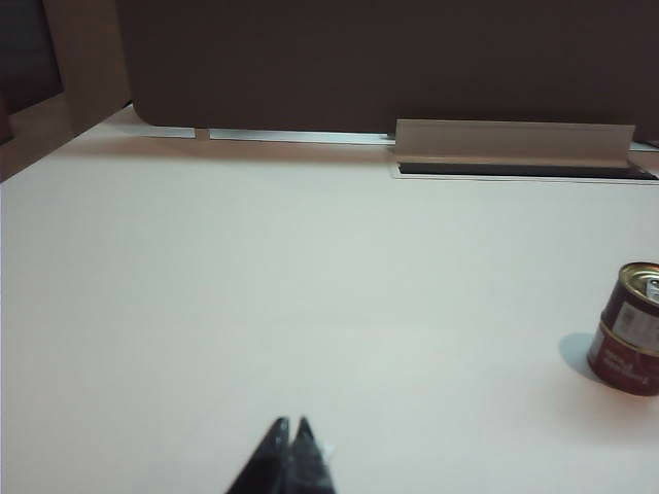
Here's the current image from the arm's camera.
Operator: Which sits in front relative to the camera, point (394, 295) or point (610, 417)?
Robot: point (610, 417)
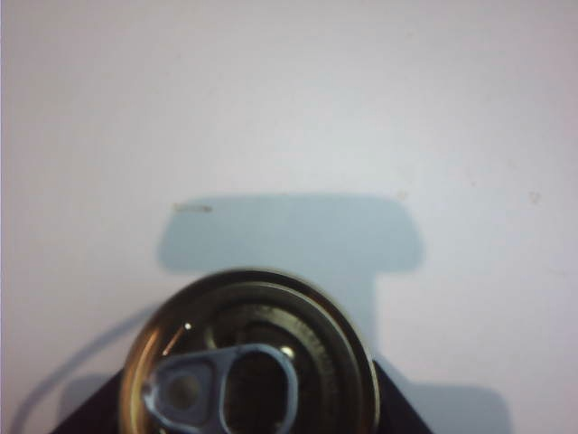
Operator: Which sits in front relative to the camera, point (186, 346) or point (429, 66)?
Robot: point (186, 346)
